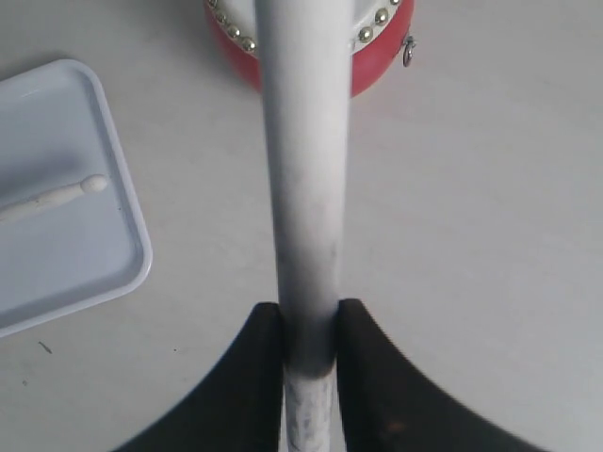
lens-to-surface at x=77, y=356 distance: 371 mm
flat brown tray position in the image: no flat brown tray visible
drum pixel: x=377, y=71
pixel of the tray: x=56, y=255
camera-to-surface at x=428, y=151 distance: 356 mm
